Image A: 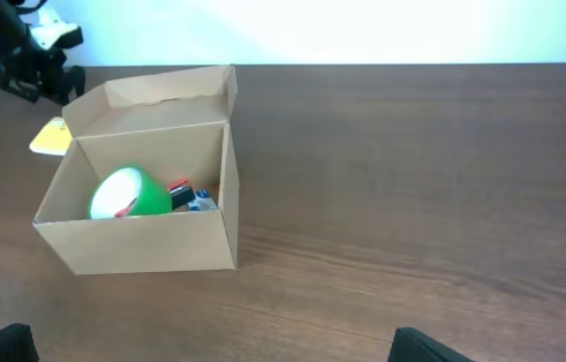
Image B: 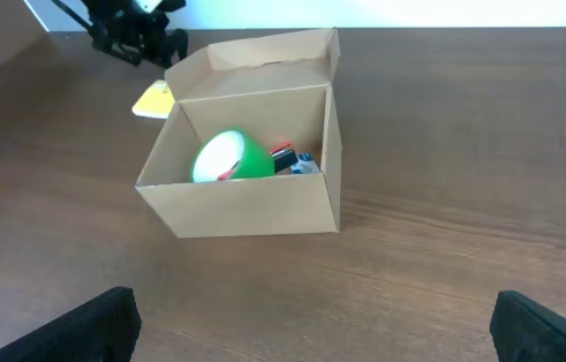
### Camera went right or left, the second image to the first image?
right

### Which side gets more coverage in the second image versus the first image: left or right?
left

